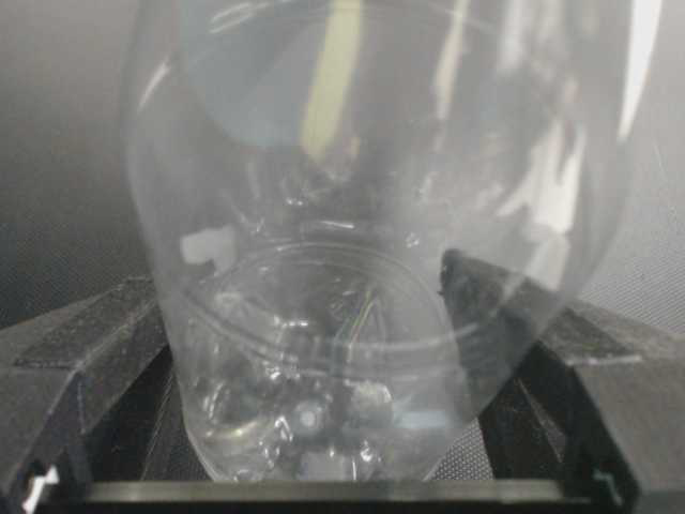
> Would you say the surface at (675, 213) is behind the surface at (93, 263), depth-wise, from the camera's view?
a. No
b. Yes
b. Yes
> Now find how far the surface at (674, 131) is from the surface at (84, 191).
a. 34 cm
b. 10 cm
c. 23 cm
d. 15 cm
c. 23 cm
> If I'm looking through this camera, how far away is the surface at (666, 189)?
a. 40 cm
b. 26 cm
b. 26 cm
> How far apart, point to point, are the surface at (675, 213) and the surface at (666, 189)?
1 cm
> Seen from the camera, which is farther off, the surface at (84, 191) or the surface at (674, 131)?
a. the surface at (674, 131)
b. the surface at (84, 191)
a. the surface at (674, 131)
